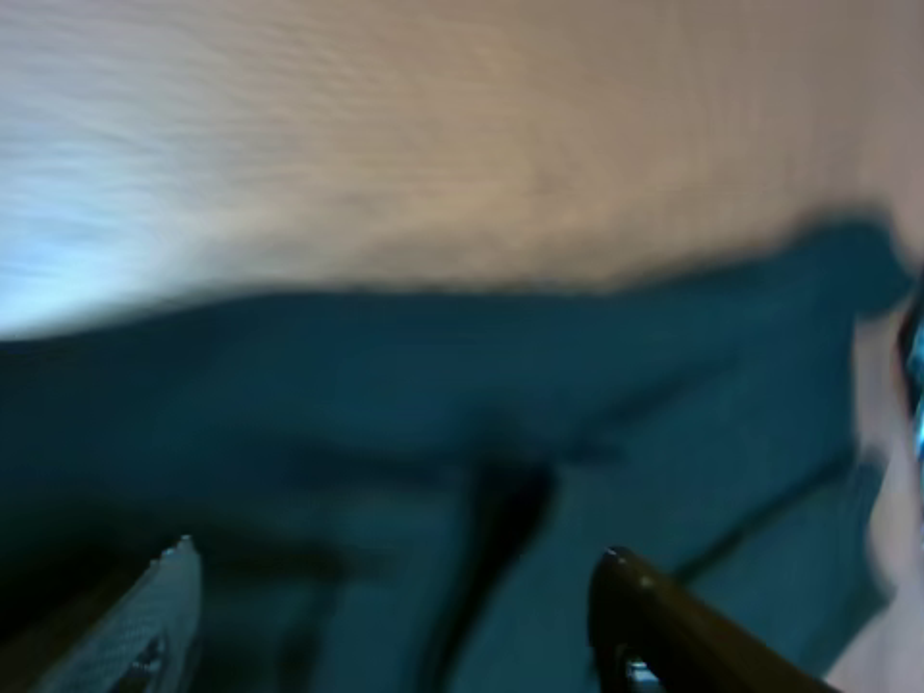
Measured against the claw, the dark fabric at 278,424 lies left.
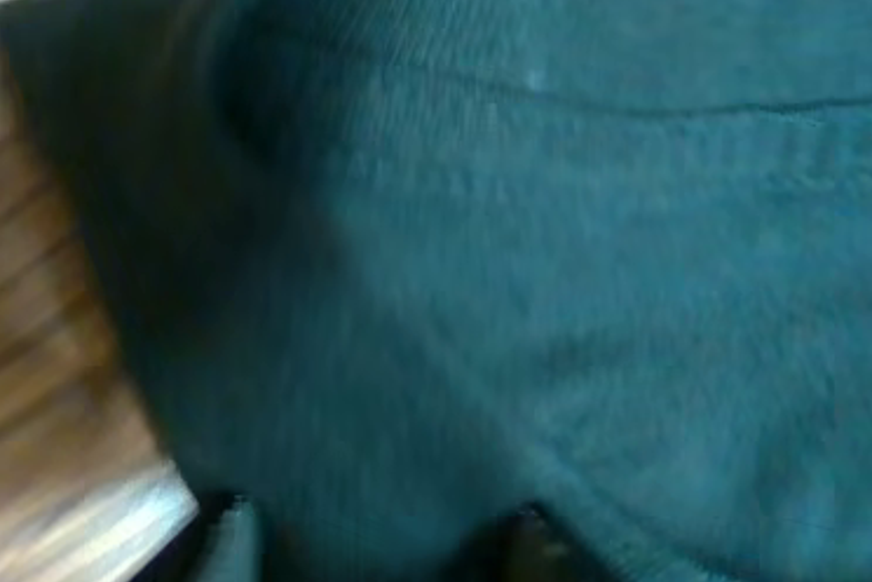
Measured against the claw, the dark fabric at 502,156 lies right.
